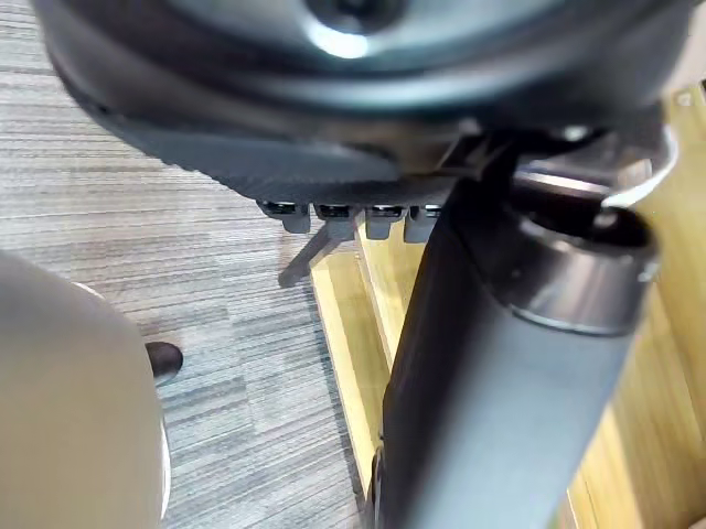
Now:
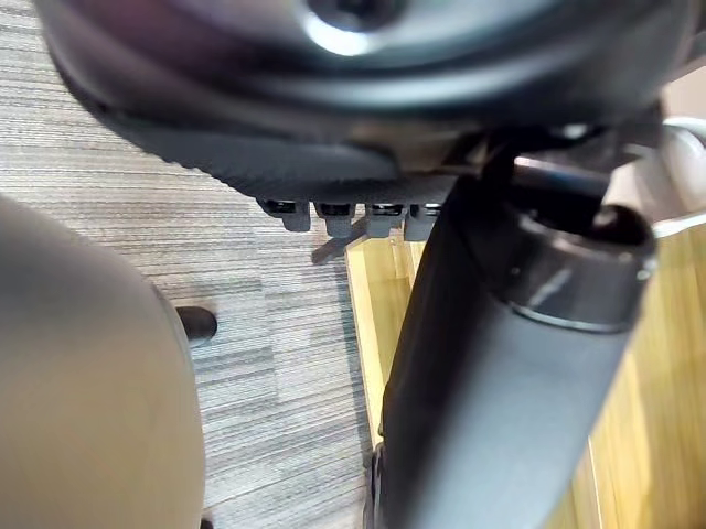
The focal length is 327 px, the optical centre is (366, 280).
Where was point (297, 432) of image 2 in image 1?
[278, 464]
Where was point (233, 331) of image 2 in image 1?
[201, 364]
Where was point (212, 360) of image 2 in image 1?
[180, 398]
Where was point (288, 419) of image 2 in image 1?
[267, 451]
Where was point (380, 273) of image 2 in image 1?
[349, 292]
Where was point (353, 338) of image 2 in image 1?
[328, 359]
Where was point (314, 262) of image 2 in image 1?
[282, 285]
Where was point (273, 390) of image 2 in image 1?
[248, 422]
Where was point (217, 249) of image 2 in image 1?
[178, 282]
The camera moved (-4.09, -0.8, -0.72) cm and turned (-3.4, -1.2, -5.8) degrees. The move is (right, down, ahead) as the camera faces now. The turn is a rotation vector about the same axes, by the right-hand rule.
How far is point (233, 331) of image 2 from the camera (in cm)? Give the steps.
Match in image 1: (201, 364)
Lens distortion: small
Corrected for the turn = (201, 364) rotated by (3.4, 1.2, 5.8) degrees = (205, 327)
Disparity in x = 205 - 233 = -28 px
Pixels from centre = 205 - 366 = -161 px
Depth = (focal length × move right - pixels from centre × move ahead) / disparity = (327 × (-4.09) - (-161) × (-0.72)) / (-28) = (-1337.43 - 115.92) / (-28) = -1453.35 / (-28) = 51.9 cm
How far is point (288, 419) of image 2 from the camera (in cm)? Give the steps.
Match in image 1: (267, 451)
Lens distortion: small
Corrected for the turn = (267, 451) rotated by (3.4, 1.2, 5.8) degrees = (262, 416)
Disparity in x = 262 - 288 = -26 px
Pixels from centre = 262 - 366 = -104 px
Depth = (focal length × move right - pixels from centre × move ahead) / disparity = (327 × (-4.09) - (-104) × (-0.72)) / (-26) = (-1337.43 - 74.88) / (-26) = -1412.31 / (-26) = 54.3 cm
